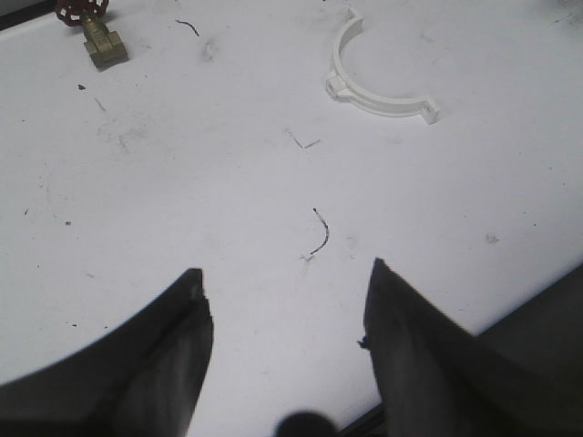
- Based on this photo, what's the distance between the spot at (94, 268) and the spot at (455, 214), in m? Roughly is fine. Return JSON.
- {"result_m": 0.30}
- How far is the spot at (334, 29) from where the picture was taken, in m? Roughly is fine. Return JSON.
- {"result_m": 0.47}
- What's the camera depth reading for the spot at (224, 80), in m? Roughly is fine. Return JSON.
- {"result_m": 0.44}
